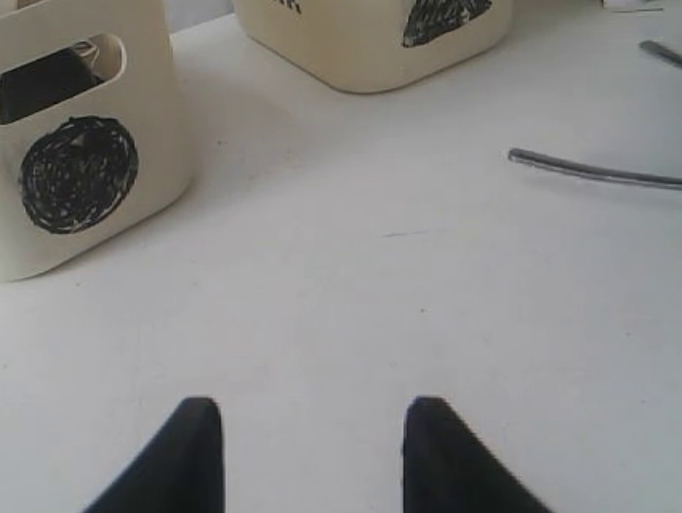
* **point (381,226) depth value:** 426 millimetres
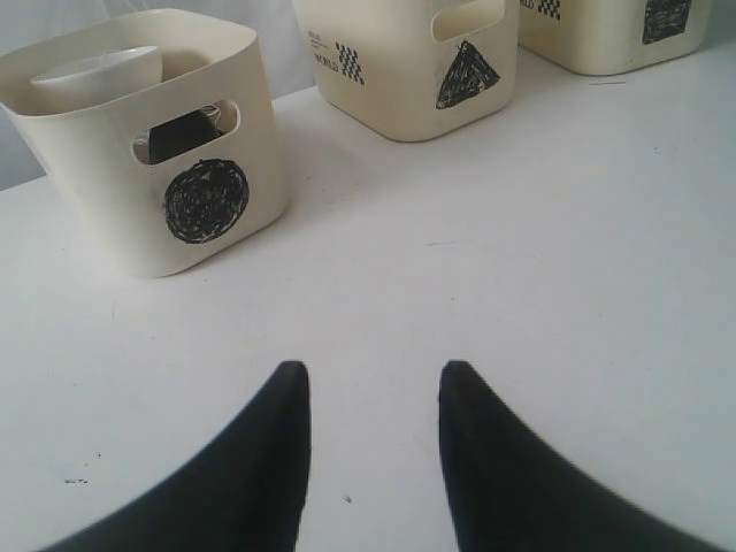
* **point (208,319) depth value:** 392 millimetres
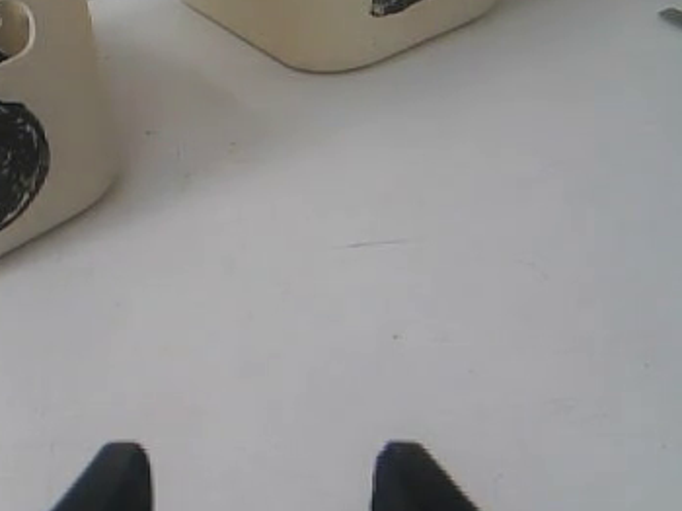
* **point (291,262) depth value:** 416 millimetres
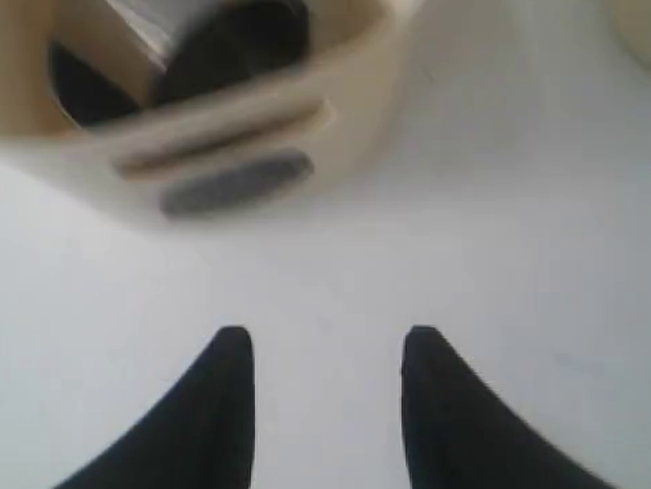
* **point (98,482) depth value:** 73 millimetres
